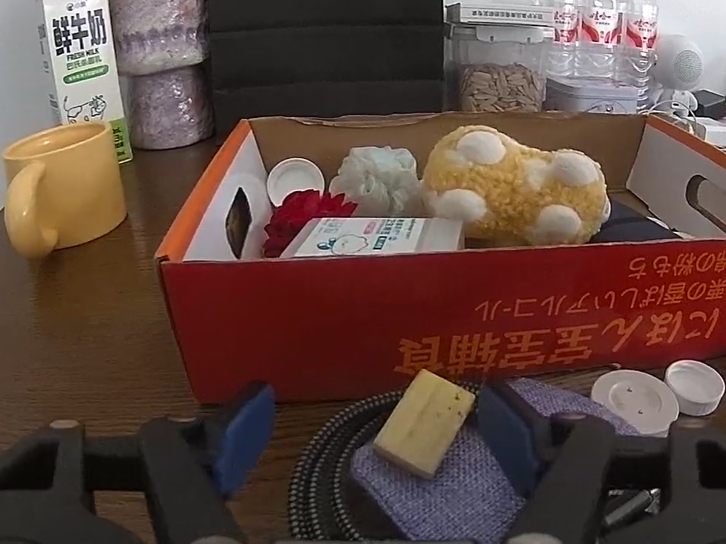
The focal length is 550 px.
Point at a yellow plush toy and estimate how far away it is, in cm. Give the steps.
Pixel: (511, 193)
Edges: (426, 167), (607, 217)
Size in pixels = sqrt((607 - 426)**2 + (217 - 167)**2) = 188 px
True size ~ 10.1 cm
Depth = focal length * true size / size in pixels = 550 * 10.1 / 188 = 29.5 cm
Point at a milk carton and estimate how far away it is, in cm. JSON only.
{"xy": [78, 51], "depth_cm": 47.2}
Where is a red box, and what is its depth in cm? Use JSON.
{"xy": [321, 328], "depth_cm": 20.1}
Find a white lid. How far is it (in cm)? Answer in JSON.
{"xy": [698, 387], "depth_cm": 20.7}
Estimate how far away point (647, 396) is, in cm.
20.5
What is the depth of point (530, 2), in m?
0.628
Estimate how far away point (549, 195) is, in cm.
26.9
